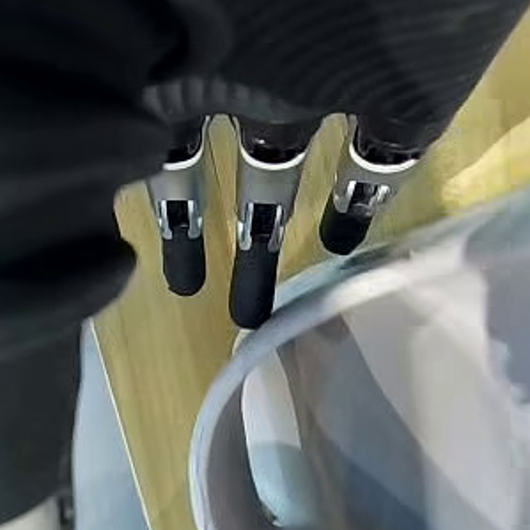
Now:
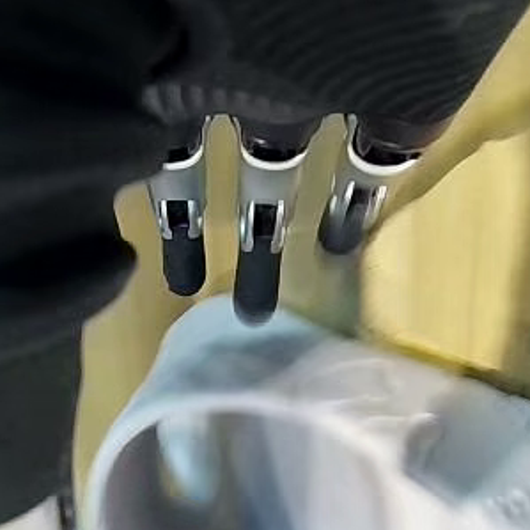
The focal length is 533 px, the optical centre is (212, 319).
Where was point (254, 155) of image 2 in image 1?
on the gripper
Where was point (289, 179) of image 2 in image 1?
on the gripper
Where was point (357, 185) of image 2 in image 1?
on the gripper
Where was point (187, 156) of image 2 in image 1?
on the gripper
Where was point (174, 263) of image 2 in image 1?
on the gripper
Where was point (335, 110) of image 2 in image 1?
on the gripper
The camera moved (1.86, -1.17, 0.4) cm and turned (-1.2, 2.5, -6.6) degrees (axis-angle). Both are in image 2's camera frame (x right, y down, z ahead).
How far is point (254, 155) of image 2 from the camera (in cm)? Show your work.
Same point in image 1: it moves with the camera, so can't triangulate
Depth ≈ 11.8 cm
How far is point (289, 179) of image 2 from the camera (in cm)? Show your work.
Same point in image 1: it moves with the camera, so can't triangulate
Depth ≈ 12.2 cm
